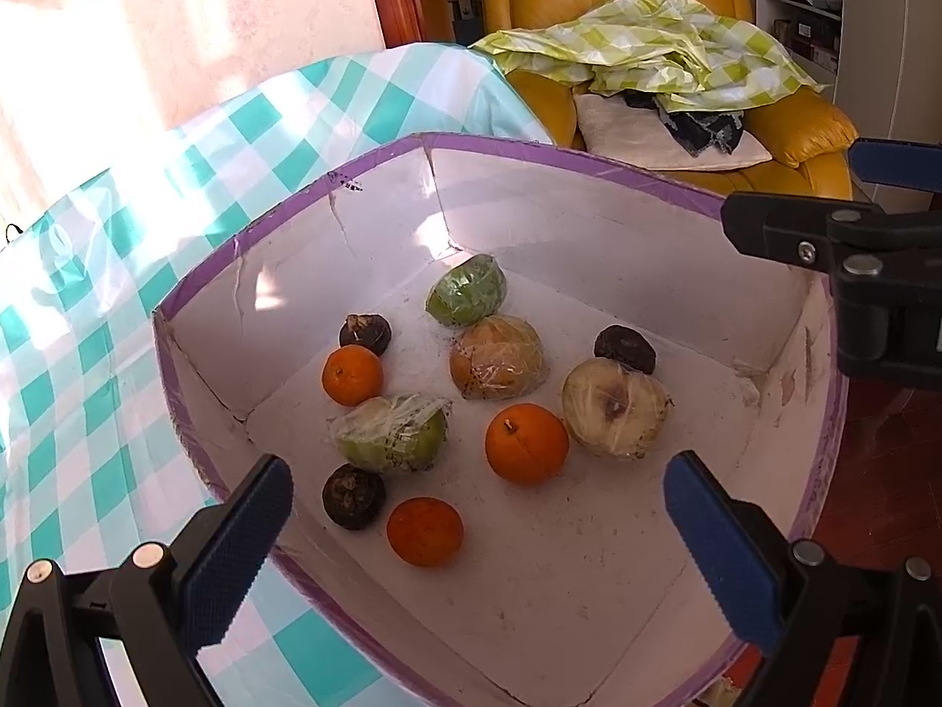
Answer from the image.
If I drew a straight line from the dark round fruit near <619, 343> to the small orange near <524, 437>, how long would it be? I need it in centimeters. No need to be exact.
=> ~9 centimeters
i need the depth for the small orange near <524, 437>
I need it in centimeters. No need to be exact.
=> ~23 centimeters
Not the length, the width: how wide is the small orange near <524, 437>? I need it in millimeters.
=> ~44 millimeters
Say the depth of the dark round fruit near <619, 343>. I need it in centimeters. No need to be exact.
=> ~27 centimeters
